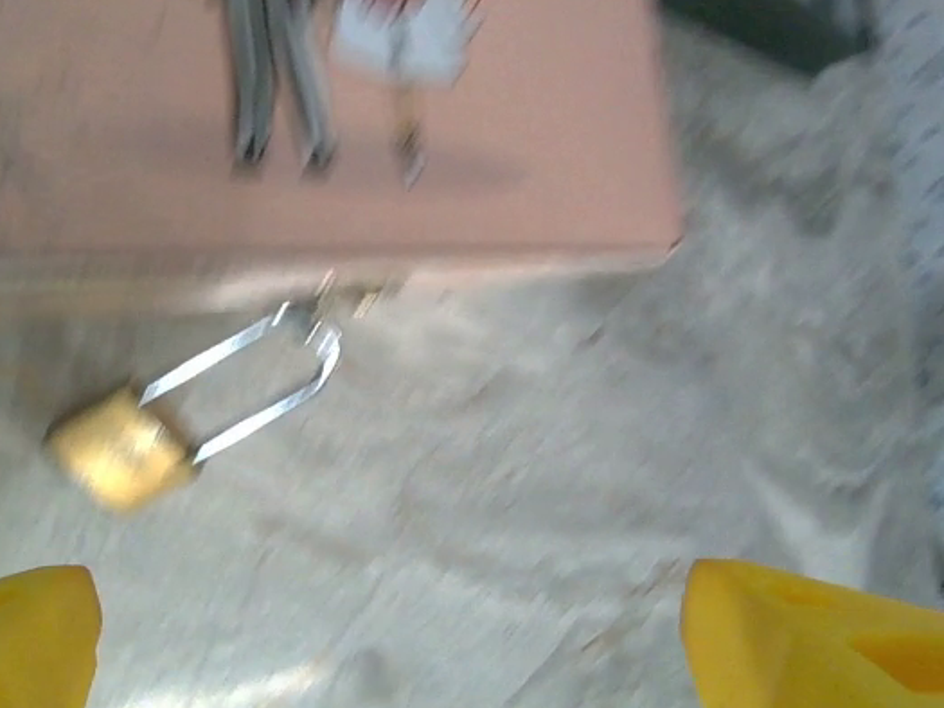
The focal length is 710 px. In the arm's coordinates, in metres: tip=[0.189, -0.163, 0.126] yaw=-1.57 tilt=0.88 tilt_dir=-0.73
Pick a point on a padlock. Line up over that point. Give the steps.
Padlock: at (123, 444)
Spot straight below the gripper: (106, 530)
Gap right in the image ≈ -0.003 m
Gap up in the image ≈ 0.022 m
Image right, in the arm's axes = (cos(yaw), sin(yaw)) = (cos(-1.57), sin(-1.57)) = (0.001, -1.000)
Image up, in the arm's axes = (-sin(yaw), cos(yaw)) = (1.000, 0.001)
Move = gap right × image right + gap up × image up = -0.003 × (0.001, -1.000) + 0.022 × (1.000, 0.001) = (0.022, 0.003) m
New position = tip + move = (0.189, -0.163) + (0.022, 0.003) = (0.211, -0.160) m
Distance to move = √(0.022² + 0.003²) = 0.022 m
Lined up before moving (within 0.02 m)? 0.022 ≥ 0.02, so no
